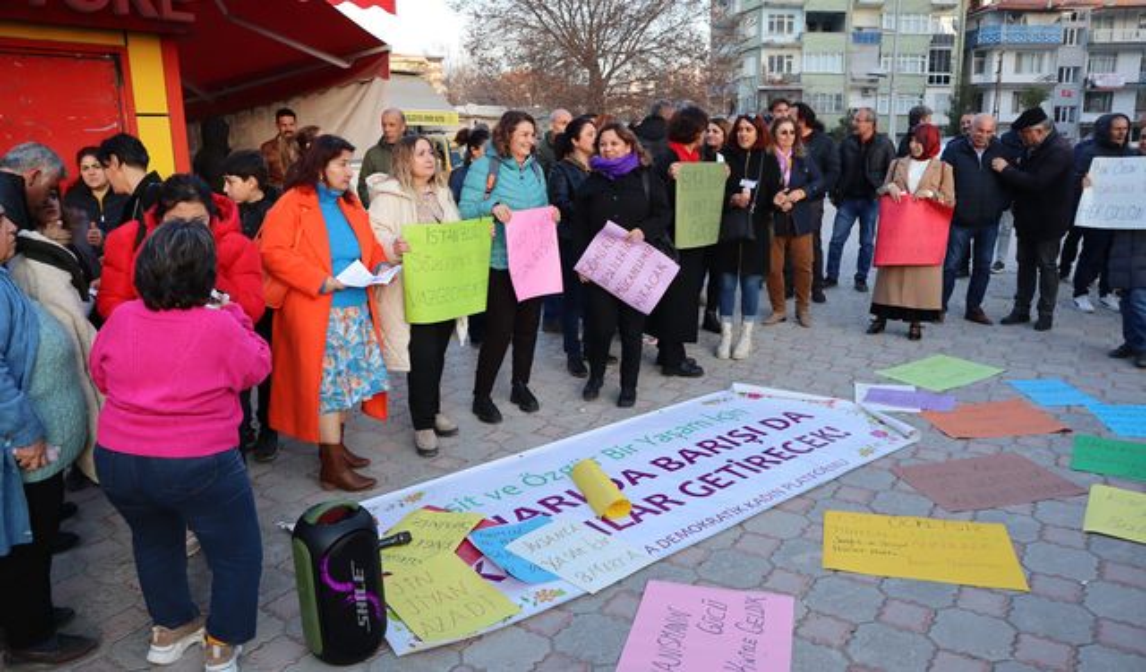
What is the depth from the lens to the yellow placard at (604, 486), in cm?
399.9
